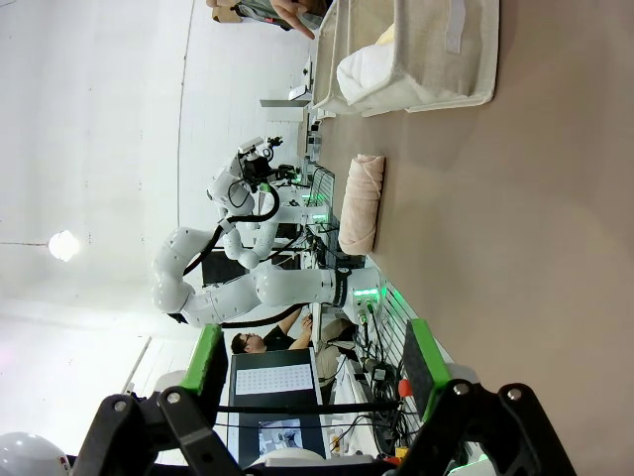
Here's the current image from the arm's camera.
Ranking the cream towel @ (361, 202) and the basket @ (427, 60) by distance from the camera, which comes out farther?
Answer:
The cream towel.
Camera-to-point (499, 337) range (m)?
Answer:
0.34 metres.
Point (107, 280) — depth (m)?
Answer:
4.64 metres.
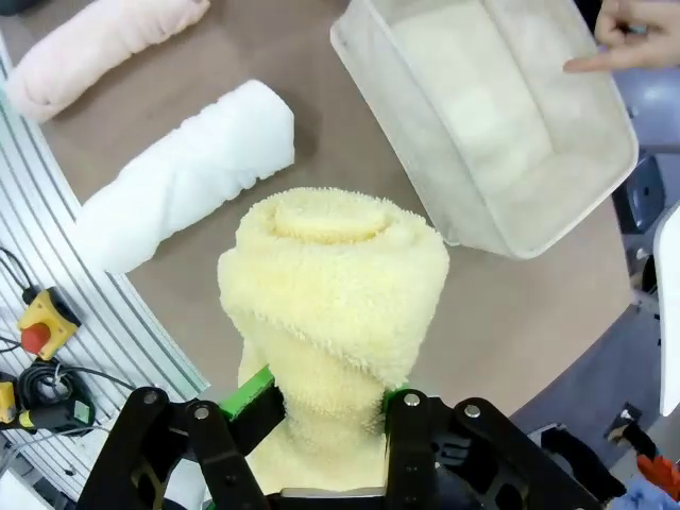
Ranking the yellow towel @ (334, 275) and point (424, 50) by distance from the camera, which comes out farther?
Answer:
Point (424, 50).
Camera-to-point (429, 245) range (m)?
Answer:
0.11 metres.
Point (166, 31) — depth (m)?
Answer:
0.29 metres.
